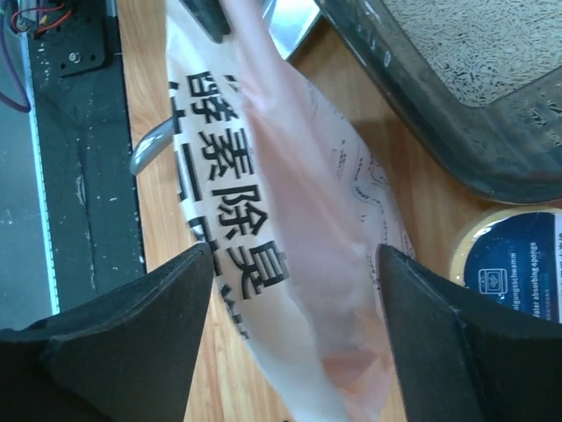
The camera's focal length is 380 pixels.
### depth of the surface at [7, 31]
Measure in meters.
The surface at [7, 31] sits about 0.441 m away.

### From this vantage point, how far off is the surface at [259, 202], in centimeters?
I'd say 15.4 cm.

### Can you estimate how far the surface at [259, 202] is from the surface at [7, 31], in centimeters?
Straight line: 46.5 cm.

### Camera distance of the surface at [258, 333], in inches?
The camera is 5.9 in from the surface at [258, 333].

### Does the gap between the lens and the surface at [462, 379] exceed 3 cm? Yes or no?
Yes

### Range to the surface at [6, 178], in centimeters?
Looks like 45.0 cm.

